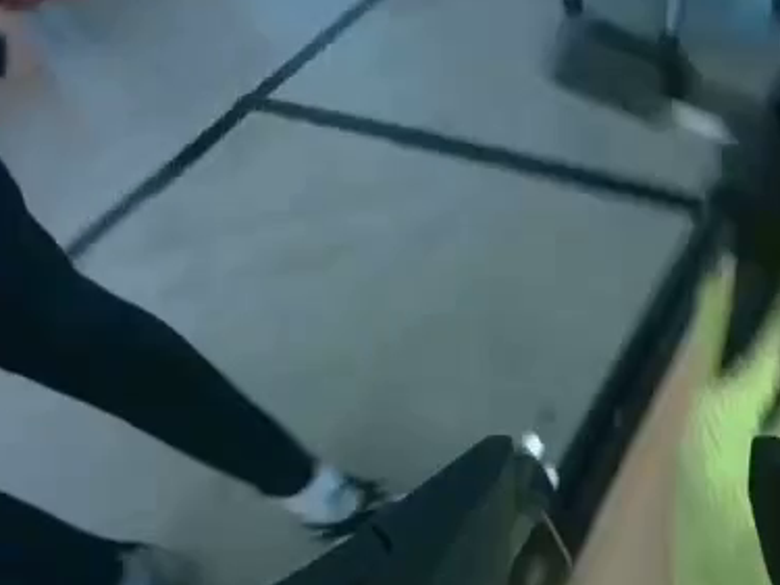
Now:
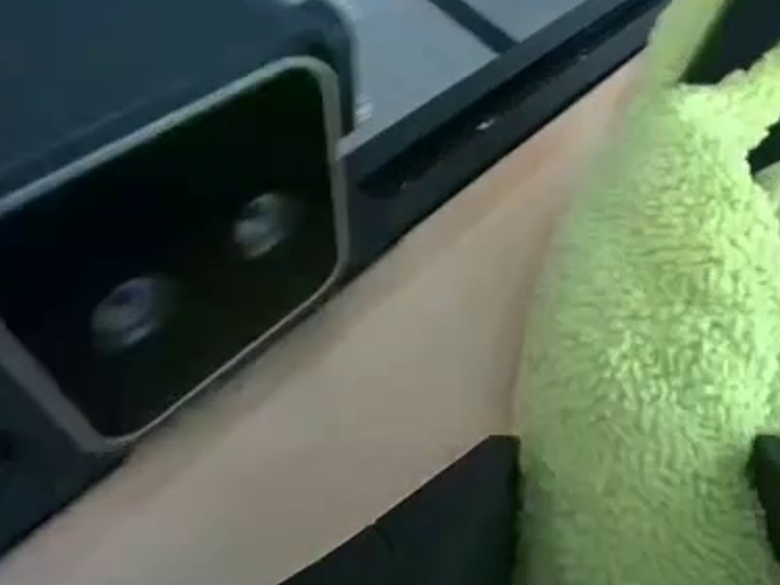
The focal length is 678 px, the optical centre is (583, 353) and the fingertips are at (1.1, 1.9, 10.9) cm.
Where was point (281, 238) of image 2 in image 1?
[543, 578]
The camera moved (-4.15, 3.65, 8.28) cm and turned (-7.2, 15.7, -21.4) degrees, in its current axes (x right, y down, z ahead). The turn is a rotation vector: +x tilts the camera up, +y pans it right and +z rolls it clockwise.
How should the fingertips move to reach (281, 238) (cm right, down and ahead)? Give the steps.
Same point in image 1: (543, 578)
Lens distortion: small
Without the rotation = (543, 578) rotated by (7.2, -15.7, 21.4) degrees = (288, 434)
Shift in y = 434 - 238 = 196 px
Pixels from centre = 434 - 353 = 81 px
Depth = (focal length × move down - pixels from centre × move ahead) / shift = (678 × 3.65 - 81 × 8.28) / 196 = (2474.7 - 670.68) / 196 = 1804.02 / 196 = 9.2 cm
Right of the camera = (x - centre x) × depth / focal length = (281 - 583) × 9.2 / 678 = -4.1 cm
Down from the camera = (y - centre y) × depth / focal length = (238 - 353) × 9.2 / 678 = -1.6 cm
Offset = (right, down, depth) - fingertips = (-4.1, -1.6, 9.2) - (1.1, 1.9, 10.9) = (-5.2, -3.5, -1.7) cm
Between the fingers? no
